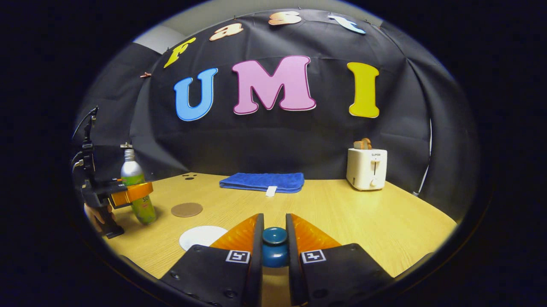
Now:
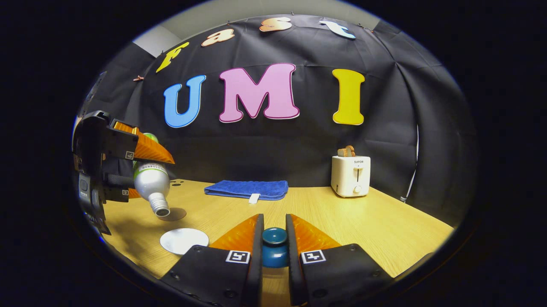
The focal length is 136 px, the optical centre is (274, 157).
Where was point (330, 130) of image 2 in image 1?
[346, 123]
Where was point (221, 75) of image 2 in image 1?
[234, 67]
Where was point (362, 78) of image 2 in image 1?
[376, 72]
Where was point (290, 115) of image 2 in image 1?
[306, 106]
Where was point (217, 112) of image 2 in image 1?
[231, 104]
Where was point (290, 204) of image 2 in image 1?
[307, 197]
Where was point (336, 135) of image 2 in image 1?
[352, 127]
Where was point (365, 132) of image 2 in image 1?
[381, 126]
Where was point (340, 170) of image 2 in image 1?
[358, 163]
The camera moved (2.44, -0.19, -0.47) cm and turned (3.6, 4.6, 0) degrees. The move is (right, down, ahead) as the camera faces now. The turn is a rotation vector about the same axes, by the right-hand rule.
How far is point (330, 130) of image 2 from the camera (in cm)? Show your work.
Same point in image 1: (346, 123)
Lens distortion: too large to triangulate
Depth ≈ 57.1 cm
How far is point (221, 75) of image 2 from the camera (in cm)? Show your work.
Same point in image 1: (234, 67)
Lens distortion: too large to triangulate
Depth ≈ 55.9 cm
